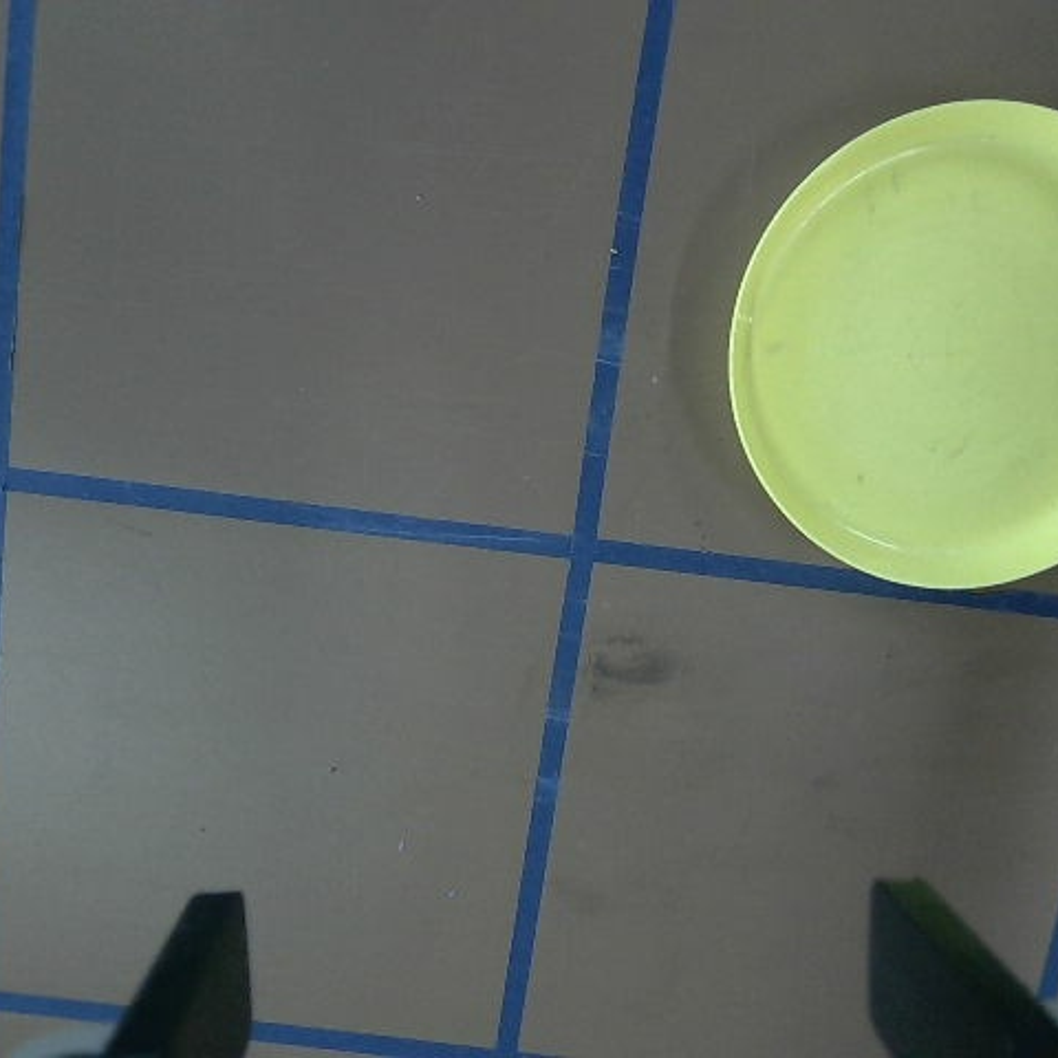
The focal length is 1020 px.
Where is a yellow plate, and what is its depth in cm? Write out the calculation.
Pixel: (955, 340)
Opposite edges: (951, 102), (951, 589)
Span in the image = 589 - 102 = 487 px
True span: about 18.6 cm
Depth = focal length * true span / span in the image = 1020 * 18.6 / 487 = 39.0 cm
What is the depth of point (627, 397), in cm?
41.1
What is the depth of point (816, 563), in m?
0.422
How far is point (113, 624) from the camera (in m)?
0.429
